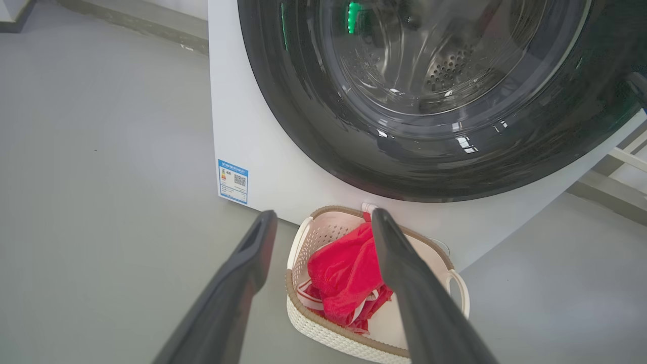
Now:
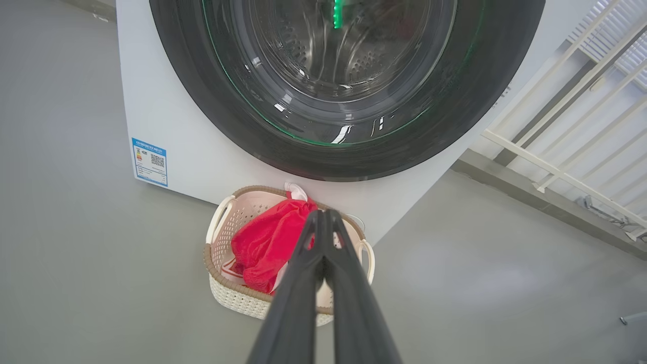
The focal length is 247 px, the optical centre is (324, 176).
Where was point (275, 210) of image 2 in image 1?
[355, 234]
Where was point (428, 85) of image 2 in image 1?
[543, 91]
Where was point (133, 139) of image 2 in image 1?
[219, 161]
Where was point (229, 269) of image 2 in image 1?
[304, 291]
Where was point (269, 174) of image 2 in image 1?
[347, 194]
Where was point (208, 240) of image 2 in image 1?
[289, 266]
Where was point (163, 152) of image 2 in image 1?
[245, 173]
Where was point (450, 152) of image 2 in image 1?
[565, 169]
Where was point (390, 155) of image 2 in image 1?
[491, 175]
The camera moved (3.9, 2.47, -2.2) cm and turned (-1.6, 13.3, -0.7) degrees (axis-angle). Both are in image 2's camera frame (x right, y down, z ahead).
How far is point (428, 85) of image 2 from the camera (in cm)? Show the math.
Match in image 1: (543, 91)
Lens distortion: too large to triangulate
Estimated depth: about 35.6 cm
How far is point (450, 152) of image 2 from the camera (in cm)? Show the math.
Match in image 1: (565, 169)
Lens distortion: too large to triangulate
Estimated depth: about 45.0 cm
